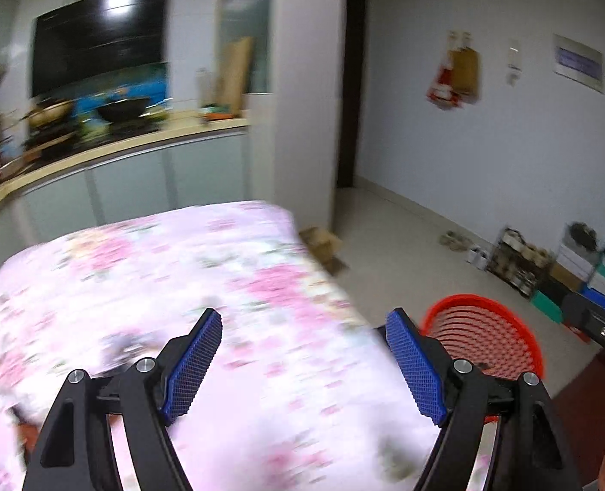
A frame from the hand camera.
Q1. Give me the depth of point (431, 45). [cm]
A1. Roughly 138.2 cm.

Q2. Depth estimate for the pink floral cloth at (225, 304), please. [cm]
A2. Roughly 29.8 cm.

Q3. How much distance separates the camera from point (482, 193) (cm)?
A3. Roughly 155.7 cm.

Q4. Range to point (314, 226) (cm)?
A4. Roughly 131.4 cm.

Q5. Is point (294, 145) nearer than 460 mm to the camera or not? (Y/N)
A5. N.

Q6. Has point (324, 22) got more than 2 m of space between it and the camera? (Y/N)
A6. N.

